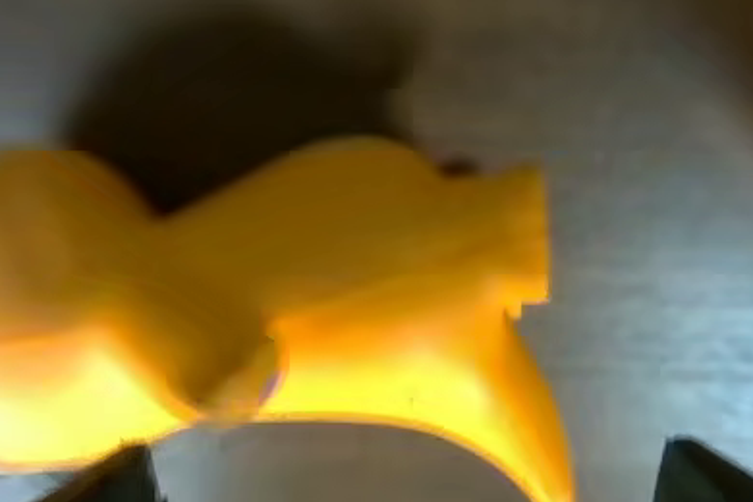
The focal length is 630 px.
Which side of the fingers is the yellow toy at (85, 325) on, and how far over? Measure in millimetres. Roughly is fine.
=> About 59mm left.
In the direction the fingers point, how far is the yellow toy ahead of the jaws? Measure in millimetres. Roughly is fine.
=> The yellow toy: 24mm.
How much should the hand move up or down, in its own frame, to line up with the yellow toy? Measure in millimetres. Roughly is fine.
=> Roughly 11mm up.
